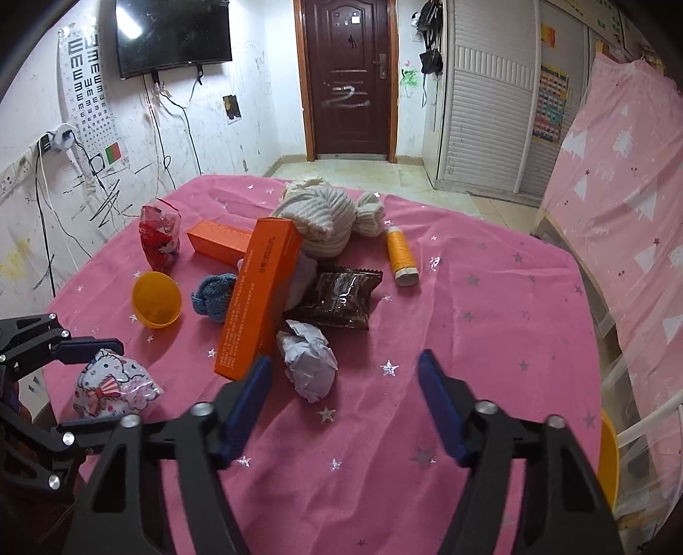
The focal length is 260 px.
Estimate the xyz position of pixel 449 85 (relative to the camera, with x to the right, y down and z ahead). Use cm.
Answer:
(75.0, -144.5, 130.4)

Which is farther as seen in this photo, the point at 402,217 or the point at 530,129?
the point at 530,129

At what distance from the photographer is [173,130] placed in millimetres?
936

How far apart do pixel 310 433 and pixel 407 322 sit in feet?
0.306

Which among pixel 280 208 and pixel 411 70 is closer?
pixel 280 208

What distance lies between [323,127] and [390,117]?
66.6 centimetres

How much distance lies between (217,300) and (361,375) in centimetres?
10.0

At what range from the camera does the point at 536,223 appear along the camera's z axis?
1.448 metres

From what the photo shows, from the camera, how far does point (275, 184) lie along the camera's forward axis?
32.6 cm

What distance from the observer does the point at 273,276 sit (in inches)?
5.23

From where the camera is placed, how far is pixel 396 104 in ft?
6.367

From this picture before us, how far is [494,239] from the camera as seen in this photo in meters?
0.228

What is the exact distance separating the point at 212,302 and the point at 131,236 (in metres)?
0.257

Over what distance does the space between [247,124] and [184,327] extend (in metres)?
2.114

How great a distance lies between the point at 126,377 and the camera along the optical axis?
4.32 inches

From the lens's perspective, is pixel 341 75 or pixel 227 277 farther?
pixel 341 75

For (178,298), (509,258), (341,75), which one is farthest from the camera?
(341,75)

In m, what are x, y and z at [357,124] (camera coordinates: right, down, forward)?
(0.147, -1.627, 2.180)

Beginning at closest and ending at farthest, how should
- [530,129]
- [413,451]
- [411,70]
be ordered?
[413,451] → [530,129] → [411,70]

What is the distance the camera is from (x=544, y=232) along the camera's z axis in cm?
143.4

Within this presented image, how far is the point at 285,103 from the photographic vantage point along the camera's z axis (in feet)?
6.646

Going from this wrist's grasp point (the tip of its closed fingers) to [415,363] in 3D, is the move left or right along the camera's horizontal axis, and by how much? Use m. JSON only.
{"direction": "right", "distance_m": 0.043}

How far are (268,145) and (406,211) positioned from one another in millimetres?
2397

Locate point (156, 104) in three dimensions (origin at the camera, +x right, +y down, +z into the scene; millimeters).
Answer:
(-874, -876, 754)

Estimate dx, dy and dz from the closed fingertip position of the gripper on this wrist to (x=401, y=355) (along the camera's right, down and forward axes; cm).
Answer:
(3.5, 0.2, 2.3)

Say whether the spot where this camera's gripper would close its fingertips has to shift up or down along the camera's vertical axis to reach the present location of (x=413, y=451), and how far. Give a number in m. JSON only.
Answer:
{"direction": "down", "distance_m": 0.045}

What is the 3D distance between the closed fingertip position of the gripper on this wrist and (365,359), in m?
0.026
